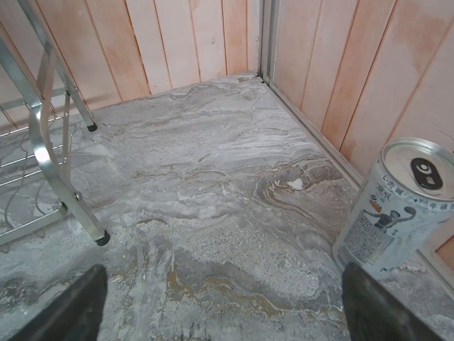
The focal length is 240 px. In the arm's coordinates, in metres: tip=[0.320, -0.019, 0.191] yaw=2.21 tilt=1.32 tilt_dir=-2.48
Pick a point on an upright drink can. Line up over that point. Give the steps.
Upright drink can: pixel (399, 212)
Where the gripper would land: below the picture
Offset right in the picture ≈ 0.122 m
Offset up in the picture ≈ 0.057 m
Picture right, in the arm's axes = (cos(yaw), sin(yaw)) = (cos(2.21), sin(2.21)) = (-0.597, 0.803)
Picture up, in the arm's axes = (-sin(yaw), cos(yaw)) = (-0.803, -0.597)
Move = offset right × picture right + offset up × picture up = 0.122 × (-0.597, 0.803) + 0.057 × (-0.803, -0.597) = (-0.119, 0.064) m
Target = tip + move = (0.320, -0.019) + (-0.119, 0.064) = (0.201, 0.045) m
Distance to move = √((-0.119)² + 0.064²) = 0.135 m
Lined up before the move (within 0.02 m)? 0.135 ≥ 0.02, so no
